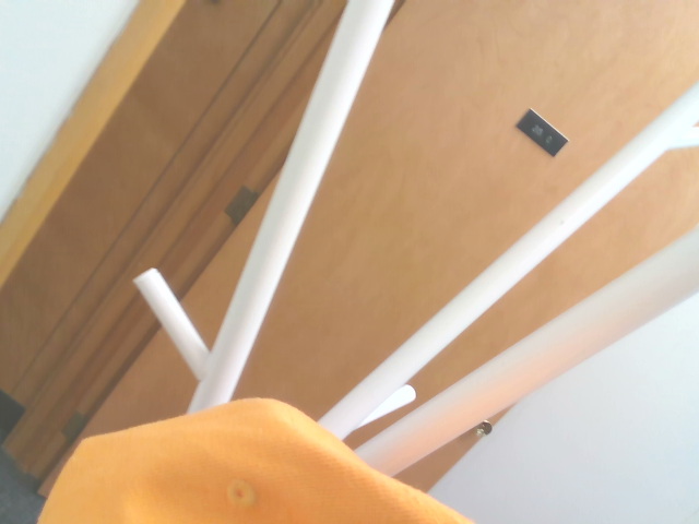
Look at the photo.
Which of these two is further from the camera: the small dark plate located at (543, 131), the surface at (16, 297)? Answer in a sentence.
Between the small dark plate located at (543, 131) and the surface at (16, 297), the object deeper in the scene is the surface at (16, 297).
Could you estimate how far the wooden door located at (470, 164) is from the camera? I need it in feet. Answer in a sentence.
The wooden door located at (470, 164) appears at a camera distance of 5.0 feet.
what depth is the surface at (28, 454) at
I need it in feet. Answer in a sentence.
The surface at (28, 454) is at a depth of 6.1 feet.
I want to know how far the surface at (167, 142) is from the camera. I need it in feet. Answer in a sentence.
From the lens, the surface at (167, 142) is about 5.1 feet away.
